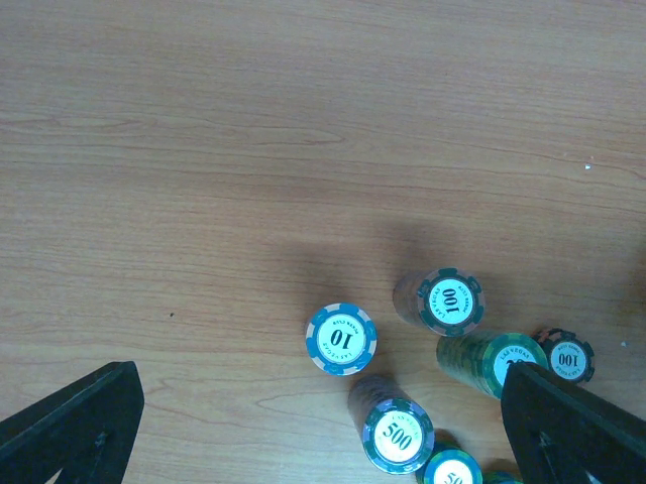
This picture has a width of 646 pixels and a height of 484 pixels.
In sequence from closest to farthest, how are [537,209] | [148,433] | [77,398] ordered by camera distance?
1. [77,398]
2. [148,433]
3. [537,209]

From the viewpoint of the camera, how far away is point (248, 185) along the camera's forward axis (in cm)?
30.1

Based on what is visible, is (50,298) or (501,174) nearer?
(50,298)

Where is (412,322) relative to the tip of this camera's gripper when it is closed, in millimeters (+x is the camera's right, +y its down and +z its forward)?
(62, 18, 170)

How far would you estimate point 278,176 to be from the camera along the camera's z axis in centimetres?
30.3

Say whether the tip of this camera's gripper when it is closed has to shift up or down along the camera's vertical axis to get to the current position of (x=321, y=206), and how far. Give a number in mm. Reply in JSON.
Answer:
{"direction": "up", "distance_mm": 63}

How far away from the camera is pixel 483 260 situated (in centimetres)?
30.0

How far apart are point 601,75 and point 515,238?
0.536 ft

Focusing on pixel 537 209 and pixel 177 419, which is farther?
pixel 537 209

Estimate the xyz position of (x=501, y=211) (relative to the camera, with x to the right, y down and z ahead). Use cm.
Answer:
(14.2, -2.6, 30.7)

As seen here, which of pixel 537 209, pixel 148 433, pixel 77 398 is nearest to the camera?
pixel 77 398

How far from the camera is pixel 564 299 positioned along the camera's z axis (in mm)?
299

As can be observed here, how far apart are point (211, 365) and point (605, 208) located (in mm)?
327

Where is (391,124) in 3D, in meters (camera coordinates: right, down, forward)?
(0.057, -0.095, 0.313)

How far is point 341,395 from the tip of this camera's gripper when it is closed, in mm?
201

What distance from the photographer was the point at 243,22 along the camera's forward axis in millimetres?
321

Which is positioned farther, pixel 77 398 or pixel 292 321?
pixel 292 321

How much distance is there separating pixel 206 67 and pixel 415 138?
17.6 cm

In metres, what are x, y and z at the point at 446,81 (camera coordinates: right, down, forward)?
(0.104, -0.133, 0.321)

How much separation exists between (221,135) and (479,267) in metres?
0.223

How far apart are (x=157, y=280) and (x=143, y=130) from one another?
0.385 feet

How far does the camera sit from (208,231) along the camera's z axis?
29.5cm

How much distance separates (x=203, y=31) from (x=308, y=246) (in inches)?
7.71

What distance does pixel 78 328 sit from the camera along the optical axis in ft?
0.918

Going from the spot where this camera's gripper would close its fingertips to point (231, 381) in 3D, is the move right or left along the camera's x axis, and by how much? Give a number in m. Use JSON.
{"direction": "left", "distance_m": 0.063}

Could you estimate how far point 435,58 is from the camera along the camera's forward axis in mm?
323

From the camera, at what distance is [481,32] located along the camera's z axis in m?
0.329
